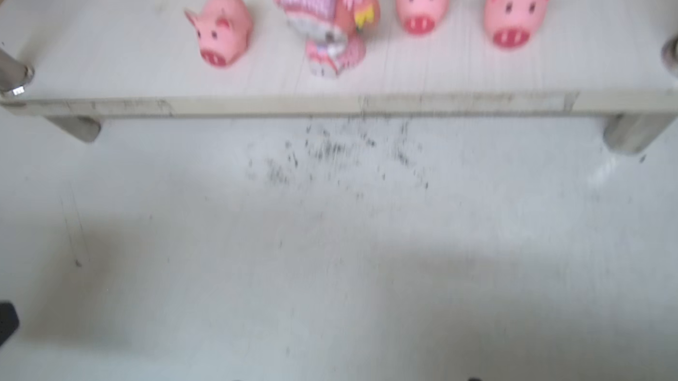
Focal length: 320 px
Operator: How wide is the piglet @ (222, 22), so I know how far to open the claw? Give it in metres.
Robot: 0.040 metres
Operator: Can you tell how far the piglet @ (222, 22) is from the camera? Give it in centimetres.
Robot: 21.6 centimetres
